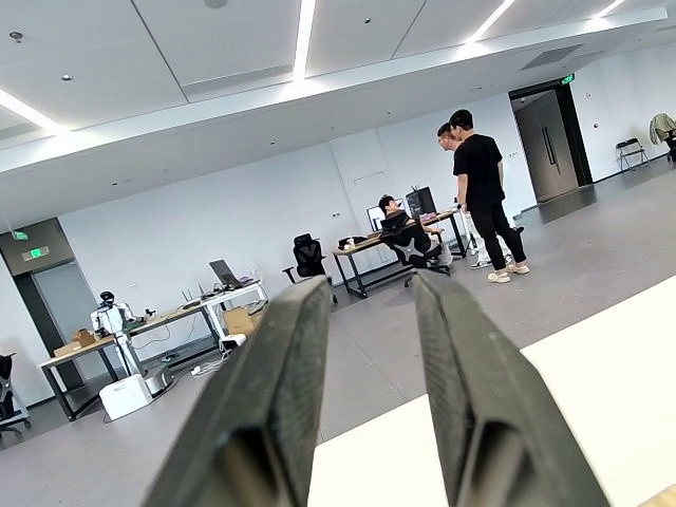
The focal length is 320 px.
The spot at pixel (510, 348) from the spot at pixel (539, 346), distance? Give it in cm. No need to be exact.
Roughly 53 centimetres in a straight line.
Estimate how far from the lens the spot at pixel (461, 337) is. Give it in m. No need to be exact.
0.06 metres or so.
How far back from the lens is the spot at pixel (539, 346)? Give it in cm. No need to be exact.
The camera is 51 centimetres from the spot at pixel (539, 346).
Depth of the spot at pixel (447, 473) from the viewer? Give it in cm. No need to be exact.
The camera is 7 centimetres from the spot at pixel (447, 473).
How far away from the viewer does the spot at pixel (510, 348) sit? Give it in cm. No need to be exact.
Around 6 centimetres.
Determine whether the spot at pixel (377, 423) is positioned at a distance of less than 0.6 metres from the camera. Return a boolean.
true
